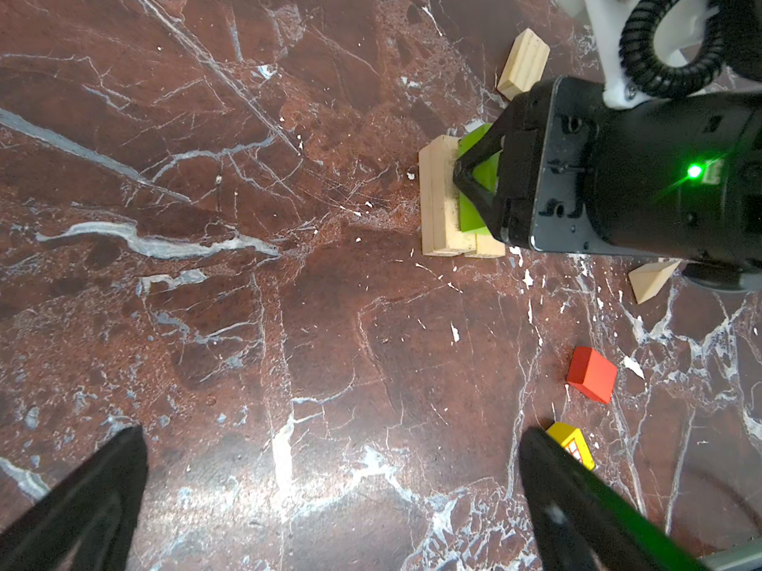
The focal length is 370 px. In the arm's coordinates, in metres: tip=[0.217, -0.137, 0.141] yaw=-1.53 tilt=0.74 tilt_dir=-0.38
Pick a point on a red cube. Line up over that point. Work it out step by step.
Red cube: pixel (592, 374)
Where the gripper would land: (252, 378)
Offset right in the picture ≈ 0.262 m
Offset up in the picture ≈ -0.011 m
Picture right, in the arm's axes = (cos(yaw), sin(yaw)) = (cos(-1.53), sin(-1.53)) = (0.041, -0.999)
Picture up, in the arm's axes = (-sin(yaw), cos(yaw)) = (0.999, 0.041)
Move = offset right · picture right + offset up · picture up = 0.262 · (0.041, -0.999) + (-0.011) · (0.999, 0.041) = (0.000, -0.262) m
New position = tip + move = (0.217, -0.137) + (0.000, -0.262) = (0.217, -0.399) m
Distance to move = √(0.000² + (-0.262)²) = 0.262 m
Already lined up (within 0.02 m)? 0.262 ≥ 0.02, so no
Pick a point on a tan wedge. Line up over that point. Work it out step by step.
Tan wedge: pixel (652, 279)
Where the gripper would land: (252, 378)
Offset right in the picture ≈ 0.346 m
Offset up in the picture ≈ 0.062 m
Picture right, in the arm's axes = (cos(yaw), sin(yaw)) = (cos(-1.53), sin(-1.53)) = (0.041, -0.999)
Picture up, in the arm's axes = (-sin(yaw), cos(yaw)) = (0.999, 0.041)
Move = offset right · picture right + offset up · picture up = 0.346 · (0.041, -0.999) + 0.062 · (0.999, 0.041) = (0.076, -0.343) m
New position = tip + move = (0.217, -0.137) + (0.076, -0.343) = (0.293, -0.480) m
Distance to move = √(0.076² + (-0.343)²) = 0.351 m
Already lined up (within 0.02 m)? 0.351 ≥ 0.02, so no
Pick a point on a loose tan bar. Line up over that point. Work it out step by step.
Loose tan bar: pixel (523, 63)
Where the gripper would land: (252, 378)
Offset right in the picture ≈ 0.219 m
Offset up in the picture ≈ 0.233 m
Picture right, in the arm's axes = (cos(yaw), sin(yaw)) = (cos(-1.53), sin(-1.53)) = (0.041, -0.999)
Picture up, in the arm's axes = (-sin(yaw), cos(yaw)) = (0.999, 0.041)
Move = offset right · picture right + offset up · picture up = 0.219 · (0.041, -0.999) + 0.233 · (0.999, 0.041) = (0.242, -0.209) m
New position = tip + move = (0.217, -0.137) + (0.242, -0.209) = (0.459, -0.346) m
Distance to move = √(0.242² + (-0.209)²) = 0.320 m
Already lined up (within 0.02 m)? 0.320 ≥ 0.02, so no
